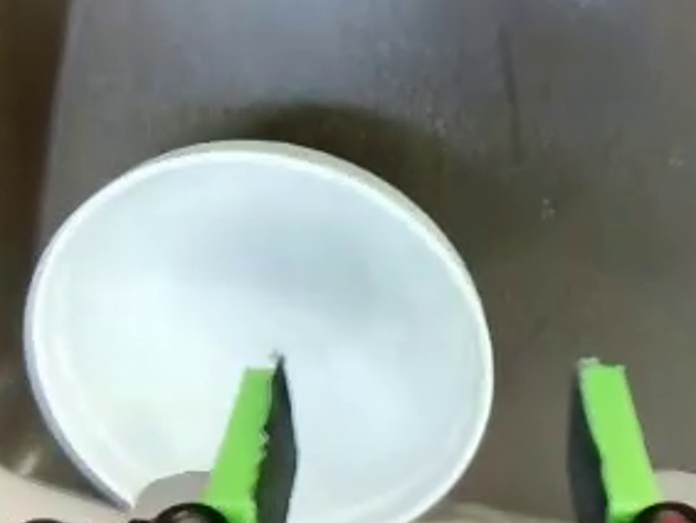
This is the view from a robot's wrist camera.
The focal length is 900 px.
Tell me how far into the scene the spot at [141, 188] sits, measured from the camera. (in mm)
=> Approx. 203 millimetres
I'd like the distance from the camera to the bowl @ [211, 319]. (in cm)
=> Approx. 25 centimetres
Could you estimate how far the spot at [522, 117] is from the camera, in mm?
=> Approx. 236 millimetres
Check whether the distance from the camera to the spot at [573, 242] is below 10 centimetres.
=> Nope
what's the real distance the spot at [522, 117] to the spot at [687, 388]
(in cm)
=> Approx. 11 centimetres
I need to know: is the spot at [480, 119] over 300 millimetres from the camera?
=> Nope
